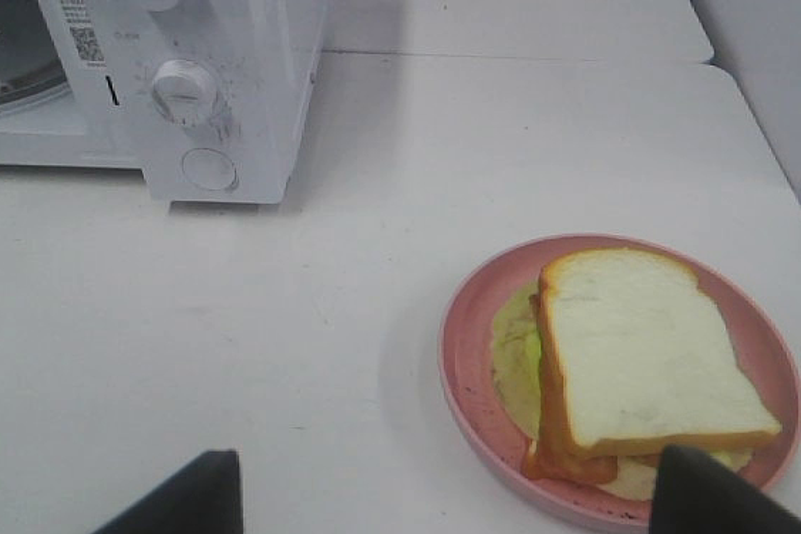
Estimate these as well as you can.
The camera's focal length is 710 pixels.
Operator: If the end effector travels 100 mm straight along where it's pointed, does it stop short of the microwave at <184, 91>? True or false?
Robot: true
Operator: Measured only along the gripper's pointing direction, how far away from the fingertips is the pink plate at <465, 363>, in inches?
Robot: 11.4 in ahead.
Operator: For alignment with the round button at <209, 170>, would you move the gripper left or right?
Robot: left
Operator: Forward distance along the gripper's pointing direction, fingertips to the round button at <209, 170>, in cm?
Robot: Roughly 39.6 cm ahead of the tips.
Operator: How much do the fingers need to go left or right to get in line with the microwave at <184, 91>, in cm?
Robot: It's 15.0 cm to the left.
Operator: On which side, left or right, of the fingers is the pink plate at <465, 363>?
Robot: The pink plate at <465, 363>? right.
